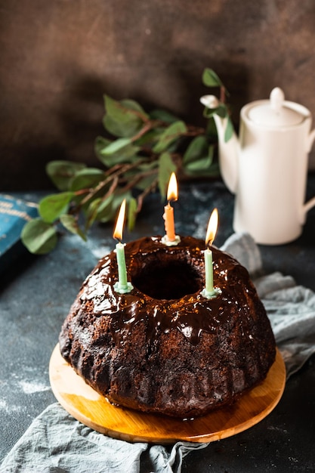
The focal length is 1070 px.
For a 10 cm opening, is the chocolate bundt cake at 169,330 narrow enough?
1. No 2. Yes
1.
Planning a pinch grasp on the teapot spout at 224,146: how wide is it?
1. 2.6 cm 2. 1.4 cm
1.
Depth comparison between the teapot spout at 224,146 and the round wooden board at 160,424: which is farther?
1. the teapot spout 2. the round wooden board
1.
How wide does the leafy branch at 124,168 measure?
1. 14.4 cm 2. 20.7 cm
1.
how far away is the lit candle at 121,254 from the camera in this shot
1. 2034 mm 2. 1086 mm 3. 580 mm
2.
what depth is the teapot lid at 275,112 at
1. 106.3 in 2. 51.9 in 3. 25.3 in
2.
